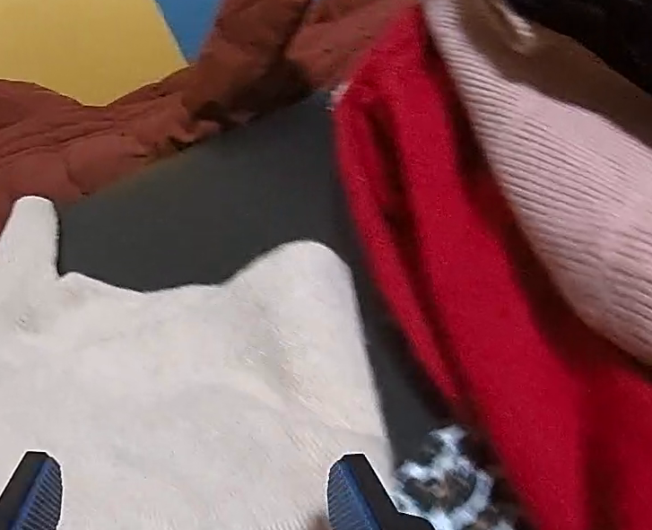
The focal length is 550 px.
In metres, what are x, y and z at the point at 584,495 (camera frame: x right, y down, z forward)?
(0.082, 0.065, 0.144)

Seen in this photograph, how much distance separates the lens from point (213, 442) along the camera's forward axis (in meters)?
0.216

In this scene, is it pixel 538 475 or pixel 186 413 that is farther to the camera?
pixel 186 413

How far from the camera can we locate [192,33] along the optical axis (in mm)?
871

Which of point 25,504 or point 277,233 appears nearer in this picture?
point 25,504

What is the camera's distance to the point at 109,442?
0.226m

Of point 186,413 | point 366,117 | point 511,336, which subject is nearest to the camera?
point 511,336

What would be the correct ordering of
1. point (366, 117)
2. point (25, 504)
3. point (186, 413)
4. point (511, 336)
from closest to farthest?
point (25, 504) < point (511, 336) < point (186, 413) < point (366, 117)

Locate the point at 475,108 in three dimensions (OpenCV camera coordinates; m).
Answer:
(0.069, -0.069, 0.233)

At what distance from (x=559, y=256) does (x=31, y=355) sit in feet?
0.932

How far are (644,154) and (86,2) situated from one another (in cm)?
91.1

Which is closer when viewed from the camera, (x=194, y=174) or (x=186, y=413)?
(x=186, y=413)

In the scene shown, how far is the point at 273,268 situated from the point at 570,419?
155 millimetres

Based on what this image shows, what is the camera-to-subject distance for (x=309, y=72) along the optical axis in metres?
0.530

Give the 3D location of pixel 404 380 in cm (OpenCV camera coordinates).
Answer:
(3.5, 4.8, 23.1)

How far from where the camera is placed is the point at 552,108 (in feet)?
0.670

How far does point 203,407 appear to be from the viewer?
0.228 m

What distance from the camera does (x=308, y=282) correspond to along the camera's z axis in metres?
0.260

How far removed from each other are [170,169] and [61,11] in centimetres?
59.5

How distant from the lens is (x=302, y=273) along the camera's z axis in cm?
26.3

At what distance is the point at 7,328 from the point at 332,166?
245 millimetres

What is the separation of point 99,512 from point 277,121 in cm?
34.2

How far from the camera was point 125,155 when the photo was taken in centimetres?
58.1
